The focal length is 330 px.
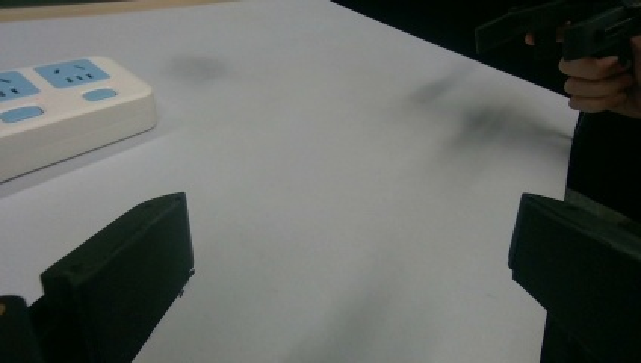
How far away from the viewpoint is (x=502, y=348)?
173mm

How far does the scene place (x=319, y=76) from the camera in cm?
36.7

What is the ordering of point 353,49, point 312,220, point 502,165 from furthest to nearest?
point 353,49
point 502,165
point 312,220

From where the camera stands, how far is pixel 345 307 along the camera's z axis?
0.565 feet

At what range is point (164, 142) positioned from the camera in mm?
235

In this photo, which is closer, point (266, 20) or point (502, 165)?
point (502, 165)

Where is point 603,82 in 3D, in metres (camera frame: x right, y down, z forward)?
(0.253, -0.089, 0.291)

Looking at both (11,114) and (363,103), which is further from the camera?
(363,103)

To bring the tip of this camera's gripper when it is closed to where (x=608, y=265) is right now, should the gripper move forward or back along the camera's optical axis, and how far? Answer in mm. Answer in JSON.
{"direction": "back", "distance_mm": 52}

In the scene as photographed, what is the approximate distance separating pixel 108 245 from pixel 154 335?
0.340 ft

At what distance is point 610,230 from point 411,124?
0.899 ft

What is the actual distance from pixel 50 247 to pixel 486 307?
0.236m

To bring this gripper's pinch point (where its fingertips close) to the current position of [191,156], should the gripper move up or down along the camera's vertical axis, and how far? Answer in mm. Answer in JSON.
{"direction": "up", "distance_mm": 25}

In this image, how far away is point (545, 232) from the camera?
75mm

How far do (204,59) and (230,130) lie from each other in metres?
0.125

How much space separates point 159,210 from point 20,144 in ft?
0.538

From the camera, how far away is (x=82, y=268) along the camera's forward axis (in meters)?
0.056

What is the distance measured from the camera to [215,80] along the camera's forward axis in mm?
313

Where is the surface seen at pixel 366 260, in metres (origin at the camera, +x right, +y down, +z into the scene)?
(0.028, 0.047, 0.197)

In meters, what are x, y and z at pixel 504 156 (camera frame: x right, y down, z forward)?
(0.182, -0.025, 0.324)

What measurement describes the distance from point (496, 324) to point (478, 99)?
31.3cm

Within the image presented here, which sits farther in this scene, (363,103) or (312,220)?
(363,103)

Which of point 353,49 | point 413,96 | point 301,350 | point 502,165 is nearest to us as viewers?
point 301,350

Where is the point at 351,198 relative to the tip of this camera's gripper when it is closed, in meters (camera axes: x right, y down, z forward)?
(0.012, 0.005, 0.121)

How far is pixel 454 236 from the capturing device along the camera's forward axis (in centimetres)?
22.8

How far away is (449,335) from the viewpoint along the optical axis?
0.172 metres

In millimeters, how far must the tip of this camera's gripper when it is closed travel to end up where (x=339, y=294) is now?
83
